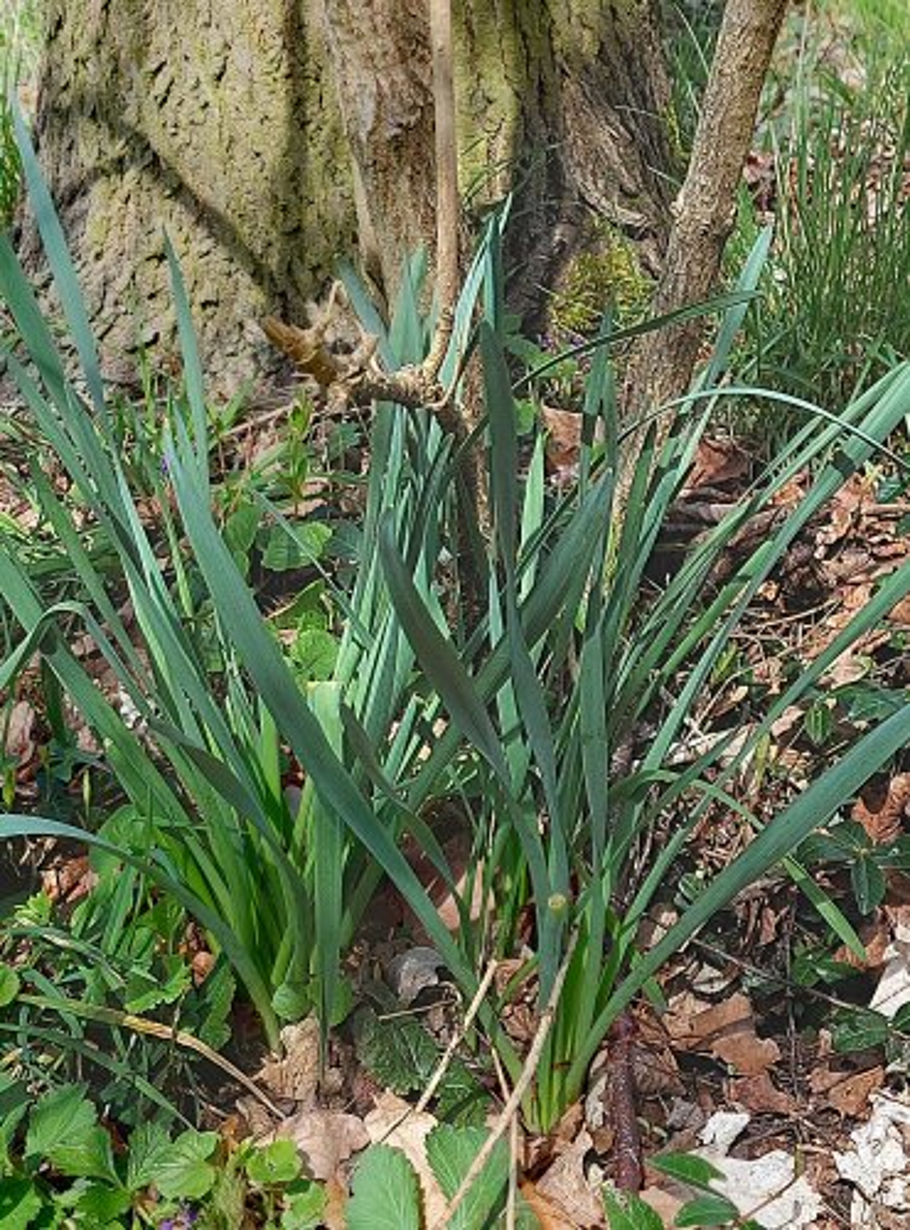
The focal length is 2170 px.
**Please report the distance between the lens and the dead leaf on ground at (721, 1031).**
Roughly 36.2 in.

